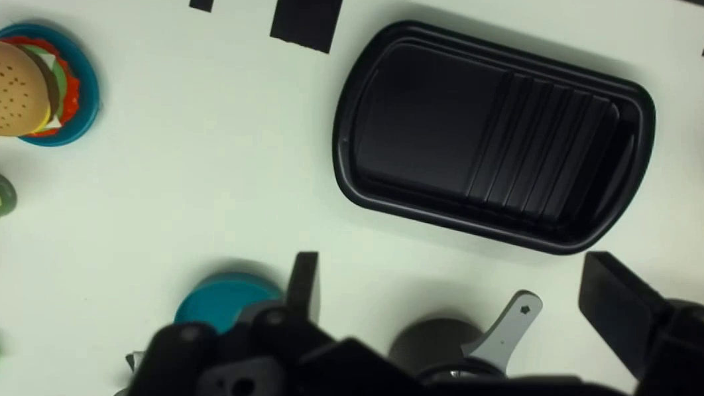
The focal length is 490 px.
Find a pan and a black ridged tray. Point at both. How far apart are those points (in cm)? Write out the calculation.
Pan: at (226, 300), depth: about 46.6 cm
Black ridged tray: at (491, 138), depth: about 41.5 cm
Offset in the image plane: about 28.2 cm
Depth offset = 46.6 - 41.5 = 5.1 cm
Straight-line distance = sqrt(offset in the image plane^2 + depth offset^2) = sqrt(28.2^2 + 5.1^2) = 28.7 cm
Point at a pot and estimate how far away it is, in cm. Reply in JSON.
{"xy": [435, 339], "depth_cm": 43.7}
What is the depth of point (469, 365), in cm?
40.2
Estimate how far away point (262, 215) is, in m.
0.445
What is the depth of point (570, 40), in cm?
39.3
